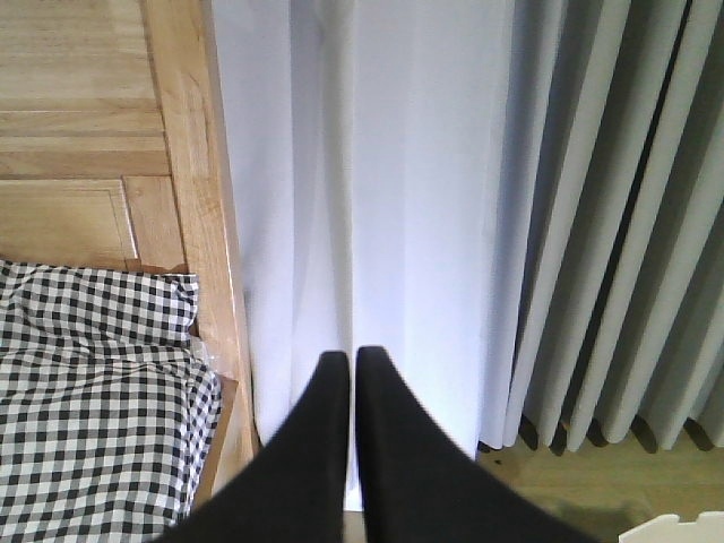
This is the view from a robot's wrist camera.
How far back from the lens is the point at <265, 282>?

917 mm

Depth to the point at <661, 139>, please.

905 mm

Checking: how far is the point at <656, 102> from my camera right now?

885 mm

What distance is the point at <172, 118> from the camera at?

695 mm

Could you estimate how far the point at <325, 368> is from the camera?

106 mm

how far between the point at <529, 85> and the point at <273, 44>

396 mm

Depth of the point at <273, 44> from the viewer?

796 mm

